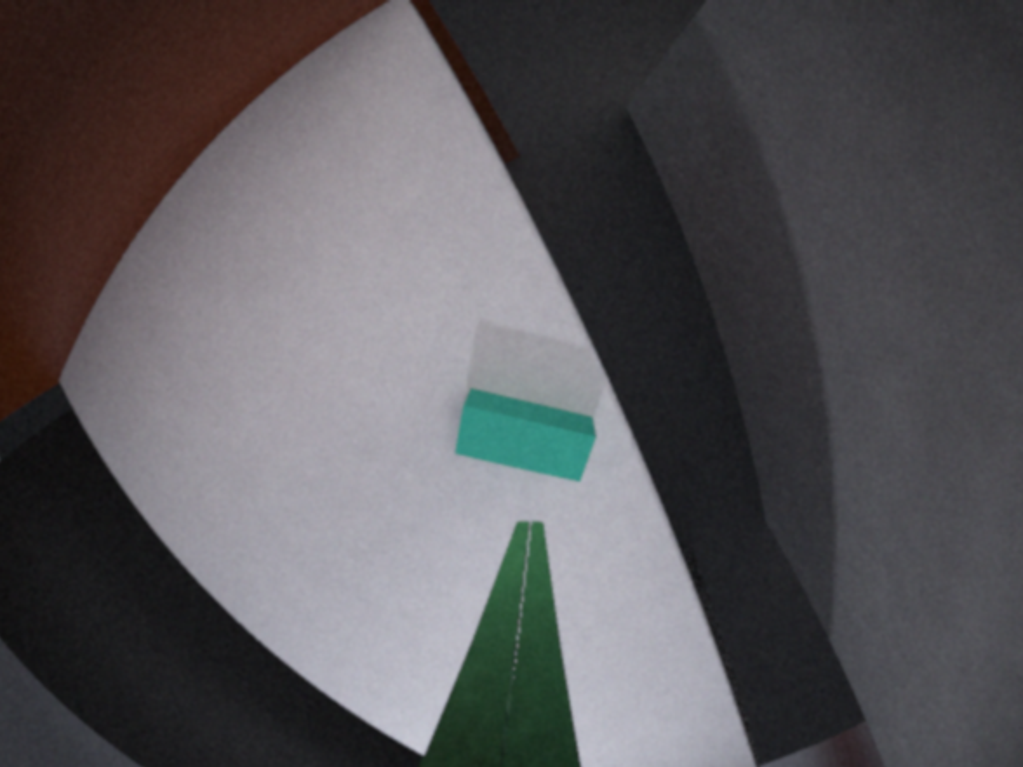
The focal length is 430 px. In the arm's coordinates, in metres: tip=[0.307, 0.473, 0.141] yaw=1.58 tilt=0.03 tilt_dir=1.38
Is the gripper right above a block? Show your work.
Block: at (524, 435)
Where the gripper would land: (540, 383)
Error right in the picture ≈ -0.009 m
Error up in the picture ≈ -0.021 m
Picture right, in the arm's axes = (cos(yaw), sin(yaw)) = (cos(1.58), sin(1.58)) = (-0.009, 1.000)
Picture up, in the arm's axes = (-sin(yaw), cos(yaw)) = (-1.000, -0.009)
Move = error right × picture right + error up × picture up = -0.009 × (-0.009, 1.000) + (-0.021) × (-1.000, -0.009) = (0.021, -0.009) m
New position = tip + move = (0.307, 0.473) + (0.021, -0.009) = (0.328, 0.464) m
Length of the move = √(0.021² + (-0.009)²) = 0.023 m
Lined up (within 0.02 m)? 0.023 ≥ 0.02, so no
